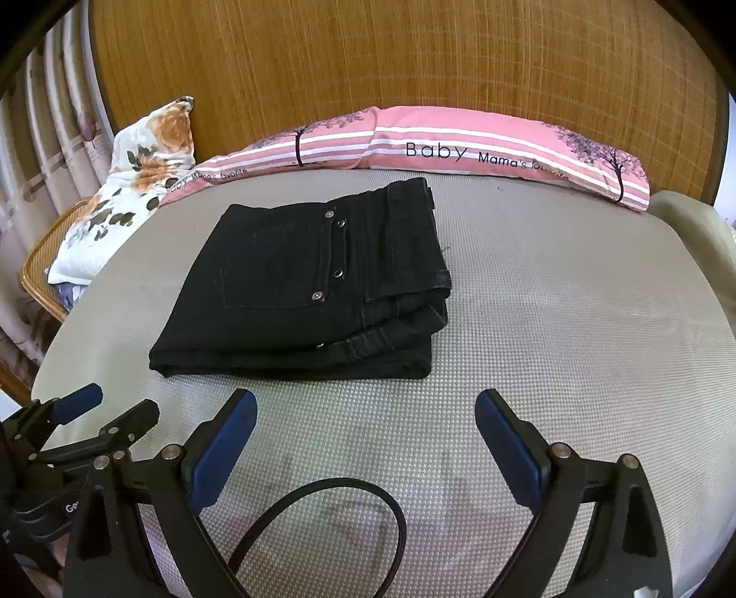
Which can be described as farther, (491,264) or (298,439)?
(491,264)

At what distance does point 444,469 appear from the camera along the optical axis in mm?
155

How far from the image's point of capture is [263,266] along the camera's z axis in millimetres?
262

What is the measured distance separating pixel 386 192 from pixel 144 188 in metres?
0.751

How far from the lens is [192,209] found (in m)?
0.462

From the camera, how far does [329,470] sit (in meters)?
0.163

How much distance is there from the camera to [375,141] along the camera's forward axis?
39.2 cm

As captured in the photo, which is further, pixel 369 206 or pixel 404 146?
pixel 404 146

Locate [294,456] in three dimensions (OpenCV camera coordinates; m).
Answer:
(-0.049, 0.098, 0.171)

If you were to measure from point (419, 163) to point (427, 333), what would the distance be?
0.337m

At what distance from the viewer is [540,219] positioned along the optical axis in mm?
317

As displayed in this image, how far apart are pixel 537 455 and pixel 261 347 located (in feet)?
0.594

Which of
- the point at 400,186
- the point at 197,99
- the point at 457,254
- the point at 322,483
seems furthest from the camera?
the point at 197,99

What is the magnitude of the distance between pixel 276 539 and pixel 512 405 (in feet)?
0.609

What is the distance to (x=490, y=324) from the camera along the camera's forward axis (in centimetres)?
22.1

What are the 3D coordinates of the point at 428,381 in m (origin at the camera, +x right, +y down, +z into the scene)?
(0.044, 0.050, 0.197)

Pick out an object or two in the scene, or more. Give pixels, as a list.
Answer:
- black cable (345, 483)

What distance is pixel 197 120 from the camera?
0.557 meters
